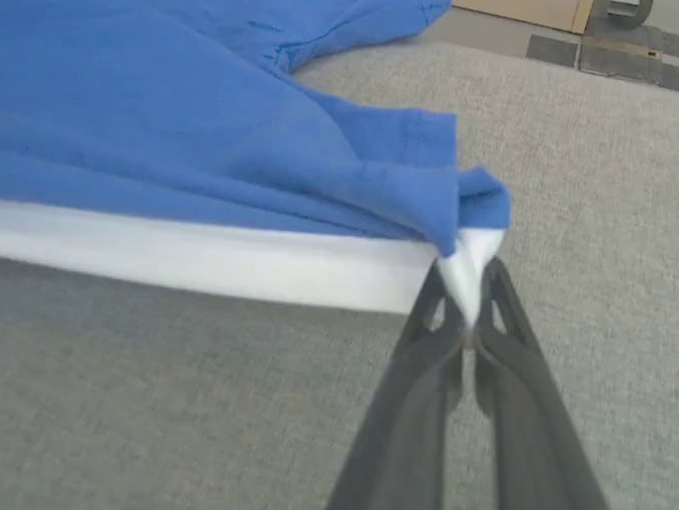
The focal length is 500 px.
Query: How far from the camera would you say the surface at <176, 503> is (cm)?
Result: 15.6 cm
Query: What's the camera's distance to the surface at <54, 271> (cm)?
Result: 19.6 cm
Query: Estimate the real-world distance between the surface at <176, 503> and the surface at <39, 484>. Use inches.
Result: 1.6 in
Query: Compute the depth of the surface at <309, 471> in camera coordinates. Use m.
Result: 0.153 m
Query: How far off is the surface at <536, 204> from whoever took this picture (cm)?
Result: 17.9 cm
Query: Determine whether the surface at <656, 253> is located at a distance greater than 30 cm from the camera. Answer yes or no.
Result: no
